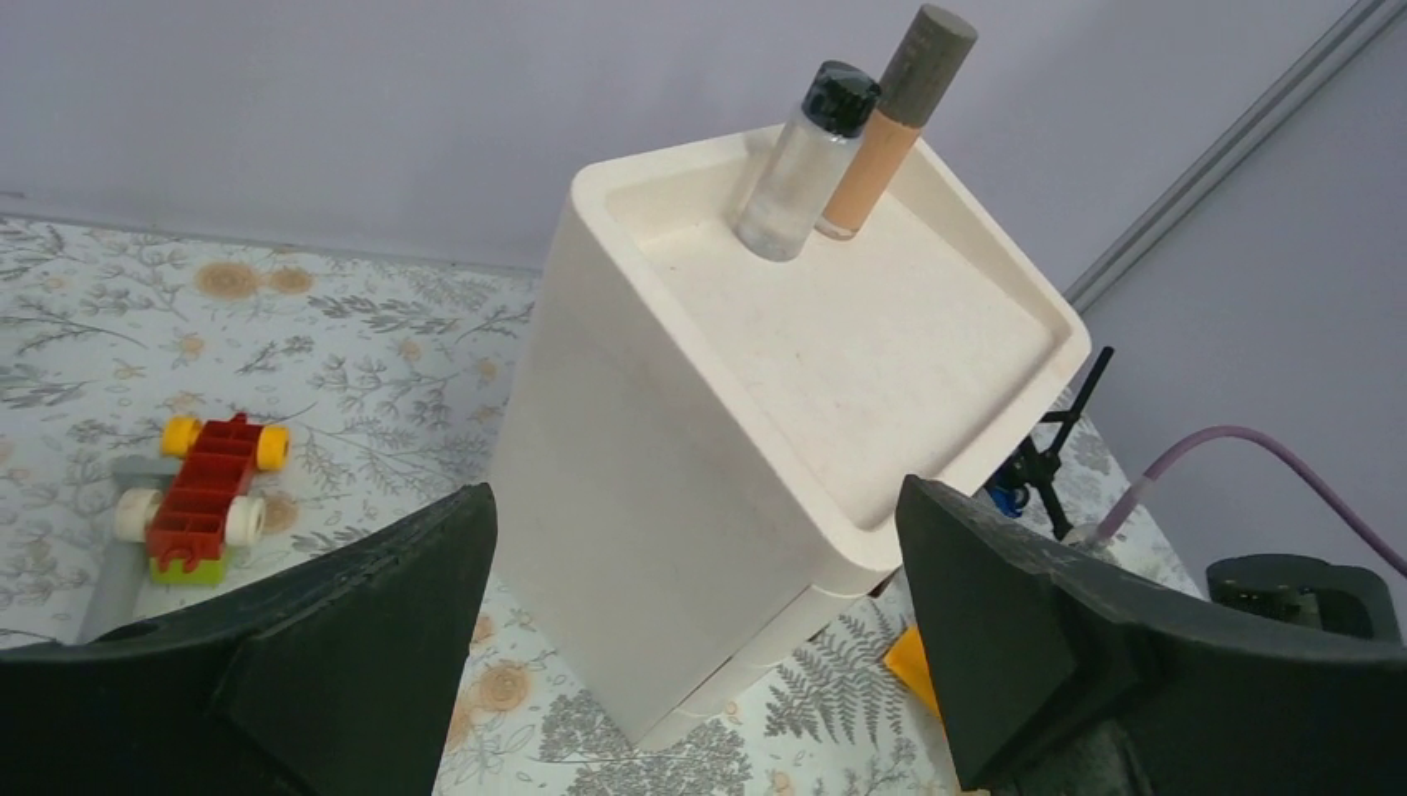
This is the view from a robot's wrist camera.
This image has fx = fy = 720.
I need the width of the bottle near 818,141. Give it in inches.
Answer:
1.3
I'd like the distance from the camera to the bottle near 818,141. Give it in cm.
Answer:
31.4
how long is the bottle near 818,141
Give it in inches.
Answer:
3.7
